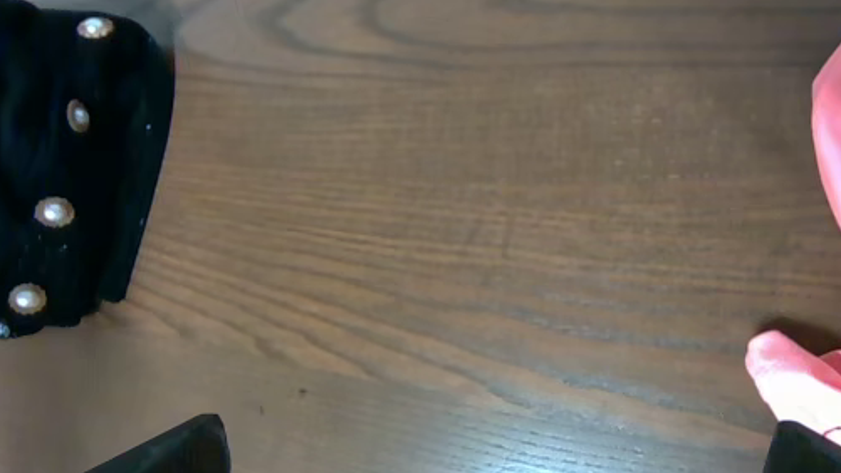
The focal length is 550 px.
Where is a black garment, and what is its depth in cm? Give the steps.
Pixel: (37, 66)
Edge pixels: (68, 12), (68, 326)
Apparent size = 326 − 12 = 314 px
Physical size ≈ 24.8 cm
Distance = focal length × physical size / apparent size = 550 × 24.8 / 314 = 43.4 cm
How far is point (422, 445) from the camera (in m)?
0.322
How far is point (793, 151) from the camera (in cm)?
26.0
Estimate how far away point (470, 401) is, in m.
0.313
